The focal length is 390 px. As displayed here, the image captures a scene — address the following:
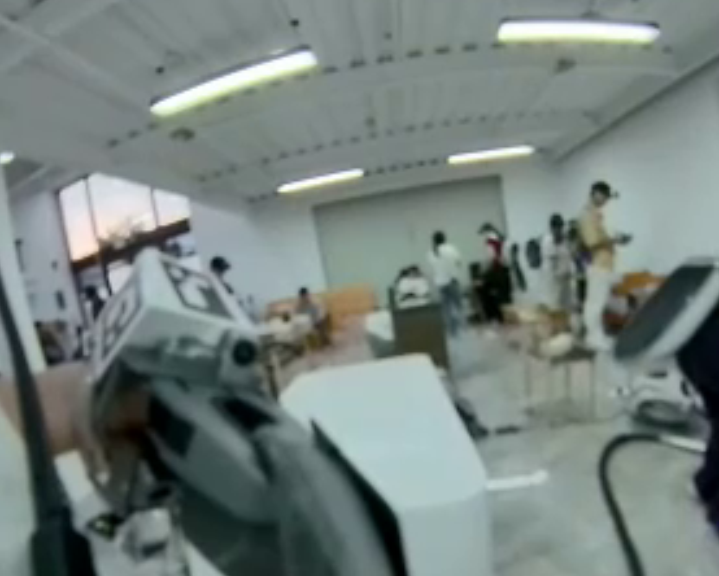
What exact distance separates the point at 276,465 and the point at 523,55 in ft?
13.879

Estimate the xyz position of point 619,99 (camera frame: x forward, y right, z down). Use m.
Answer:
(4.354, 3.101, -2.513)

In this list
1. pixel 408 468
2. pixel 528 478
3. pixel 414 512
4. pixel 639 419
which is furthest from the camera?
pixel 639 419

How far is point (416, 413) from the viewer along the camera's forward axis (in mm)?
1235

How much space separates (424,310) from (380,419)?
223.5cm

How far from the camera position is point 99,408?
0.671 feet

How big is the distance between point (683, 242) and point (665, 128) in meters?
1.315

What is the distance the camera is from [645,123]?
418.3 centimetres

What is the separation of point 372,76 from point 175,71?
1706 millimetres

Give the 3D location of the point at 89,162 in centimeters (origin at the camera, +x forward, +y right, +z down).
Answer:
(357.8, -262.3, -137.7)

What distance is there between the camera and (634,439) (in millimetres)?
1748

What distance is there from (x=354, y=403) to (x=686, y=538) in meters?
1.385

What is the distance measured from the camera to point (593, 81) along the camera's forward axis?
4005mm

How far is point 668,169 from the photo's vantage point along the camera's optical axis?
386.4 cm

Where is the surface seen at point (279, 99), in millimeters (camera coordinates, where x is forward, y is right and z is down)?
(3820, -766, -1844)

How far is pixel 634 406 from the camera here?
193.1 cm

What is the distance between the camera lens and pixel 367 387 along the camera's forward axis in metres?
1.650

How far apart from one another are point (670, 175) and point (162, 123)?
17.413 feet

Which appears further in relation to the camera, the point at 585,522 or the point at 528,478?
the point at 528,478

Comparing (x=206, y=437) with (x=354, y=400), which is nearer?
(x=206, y=437)

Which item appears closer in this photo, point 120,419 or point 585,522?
point 120,419

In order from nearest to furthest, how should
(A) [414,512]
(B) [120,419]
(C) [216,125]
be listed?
(B) [120,419] < (A) [414,512] < (C) [216,125]

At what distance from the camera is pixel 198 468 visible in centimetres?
16.3
